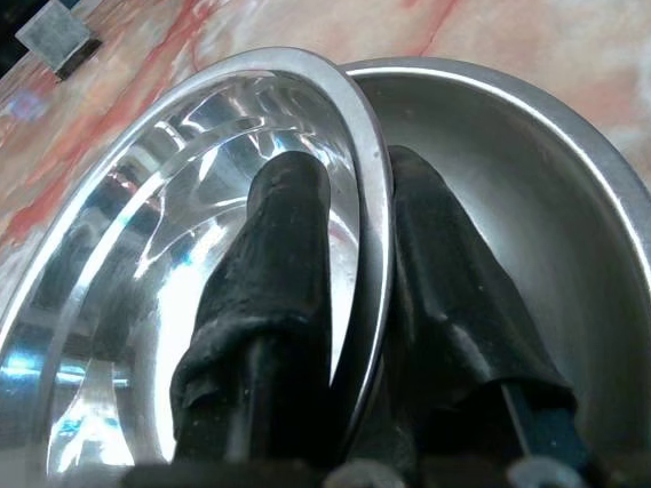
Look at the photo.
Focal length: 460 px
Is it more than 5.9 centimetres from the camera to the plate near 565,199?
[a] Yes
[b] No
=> a
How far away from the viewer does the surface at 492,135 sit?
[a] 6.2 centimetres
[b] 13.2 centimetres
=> b
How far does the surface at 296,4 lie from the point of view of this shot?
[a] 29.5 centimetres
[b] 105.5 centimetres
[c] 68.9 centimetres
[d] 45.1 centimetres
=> a
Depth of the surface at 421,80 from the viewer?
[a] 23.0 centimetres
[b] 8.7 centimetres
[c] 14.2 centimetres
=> c
